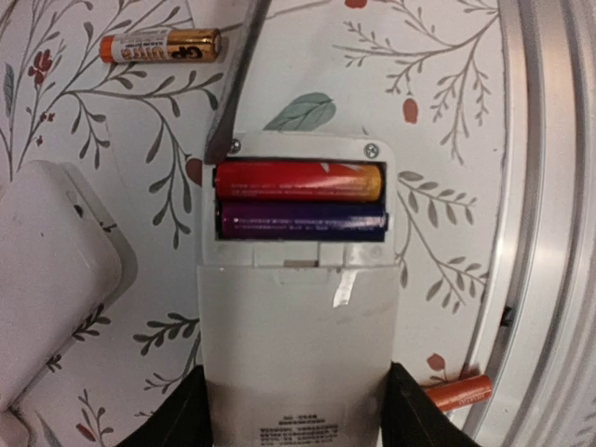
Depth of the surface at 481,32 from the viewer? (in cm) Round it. 9
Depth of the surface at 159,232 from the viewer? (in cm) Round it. 10
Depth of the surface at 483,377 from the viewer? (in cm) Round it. 9
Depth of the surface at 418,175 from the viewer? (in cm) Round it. 9
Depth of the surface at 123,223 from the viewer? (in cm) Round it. 10
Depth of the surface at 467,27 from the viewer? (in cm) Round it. 9
